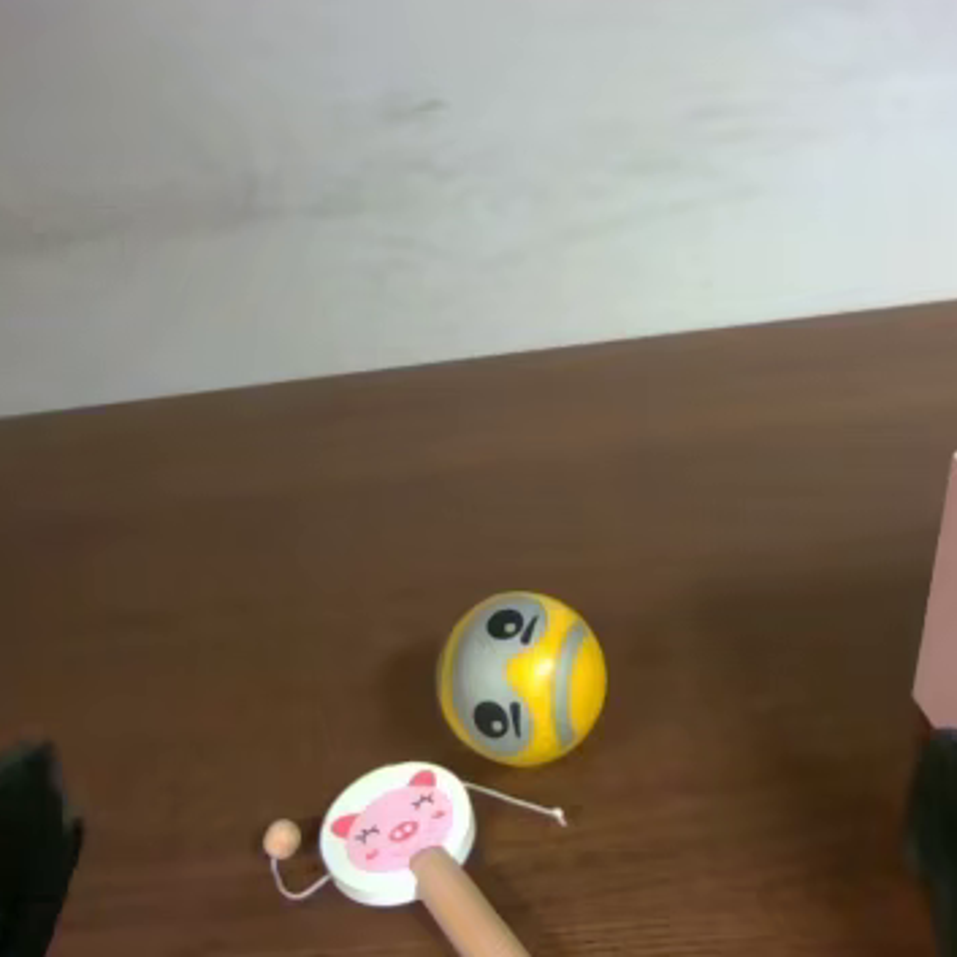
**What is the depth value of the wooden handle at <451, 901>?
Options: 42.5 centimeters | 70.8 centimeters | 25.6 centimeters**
25.6 centimeters

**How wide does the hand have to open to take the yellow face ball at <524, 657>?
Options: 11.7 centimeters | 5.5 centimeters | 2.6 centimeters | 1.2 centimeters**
5.5 centimeters

